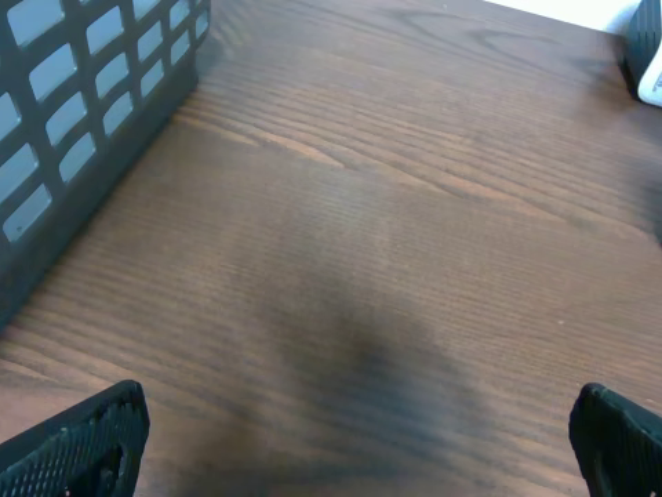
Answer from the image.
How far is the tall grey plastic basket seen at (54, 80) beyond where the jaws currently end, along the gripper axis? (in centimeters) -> Approximately 10.9 centimeters
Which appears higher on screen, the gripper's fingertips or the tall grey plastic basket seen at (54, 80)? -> The tall grey plastic basket seen at (54, 80)
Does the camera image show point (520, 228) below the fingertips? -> No
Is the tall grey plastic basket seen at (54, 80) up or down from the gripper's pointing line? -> Up
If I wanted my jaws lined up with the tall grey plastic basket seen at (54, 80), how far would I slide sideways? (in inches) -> Left: 4.5 inches
